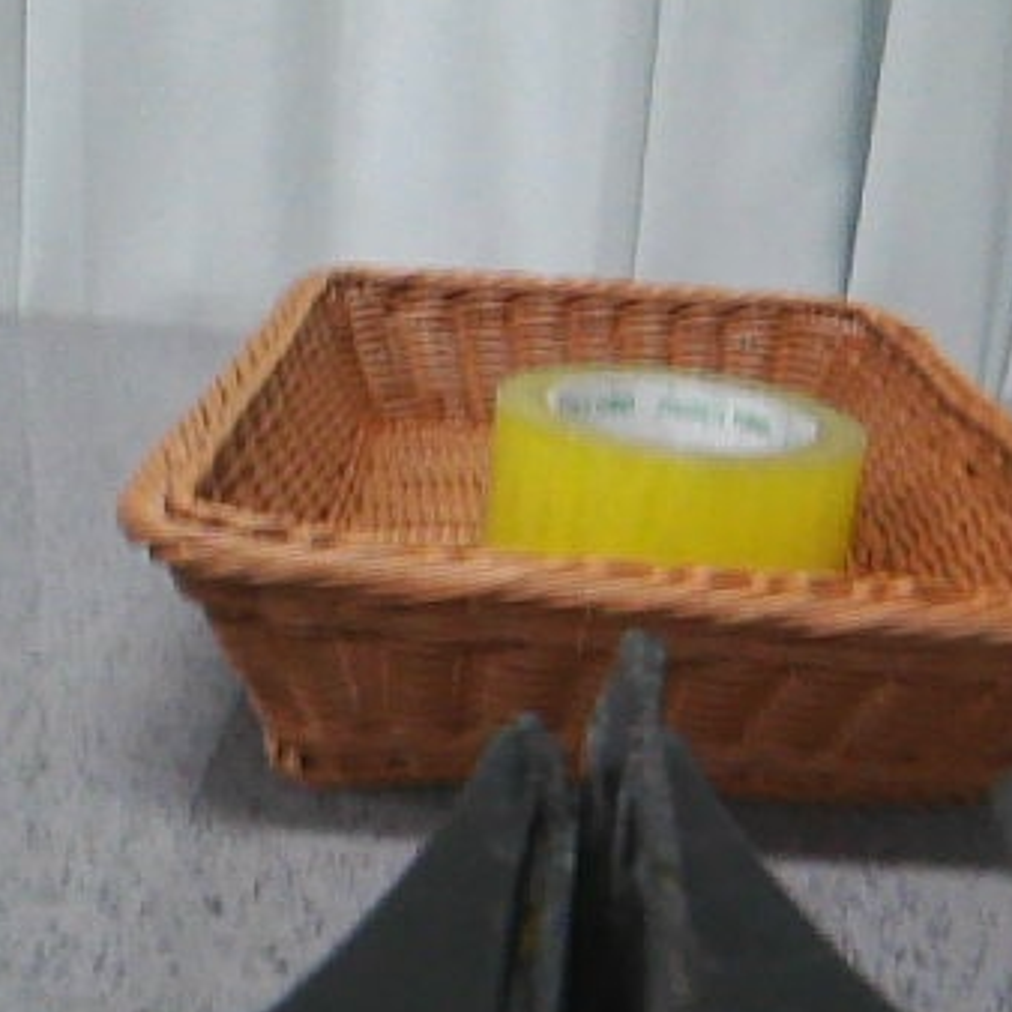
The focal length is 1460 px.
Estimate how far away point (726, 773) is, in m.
0.339
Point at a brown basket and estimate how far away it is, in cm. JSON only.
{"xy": [812, 687], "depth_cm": 31.6}
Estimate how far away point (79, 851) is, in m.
0.305
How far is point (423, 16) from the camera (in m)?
0.738
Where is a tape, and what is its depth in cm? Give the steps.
Pixel: (672, 468)
Edge pixels: (492, 450), (855, 485)
Apparent span = √((855 − 492)² + (485 − 450)²) = 365 px
Real span ≈ 10.4 cm
Depth = focal length × real span ÷ apparent span = 1460 × 10.4 ÷ 365 = 41.6 cm
